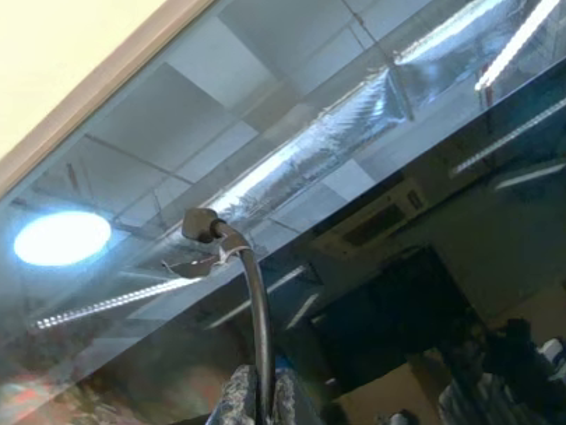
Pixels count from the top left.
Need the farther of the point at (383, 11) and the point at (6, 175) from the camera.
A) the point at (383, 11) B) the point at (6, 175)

B

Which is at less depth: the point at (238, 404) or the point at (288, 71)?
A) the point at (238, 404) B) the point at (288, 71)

A

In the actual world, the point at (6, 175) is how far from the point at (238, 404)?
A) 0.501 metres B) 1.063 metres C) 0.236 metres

B

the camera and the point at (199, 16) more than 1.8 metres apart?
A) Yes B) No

B

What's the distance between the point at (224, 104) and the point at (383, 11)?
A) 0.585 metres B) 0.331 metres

B

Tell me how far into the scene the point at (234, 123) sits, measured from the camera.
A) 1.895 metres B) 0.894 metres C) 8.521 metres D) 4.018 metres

B

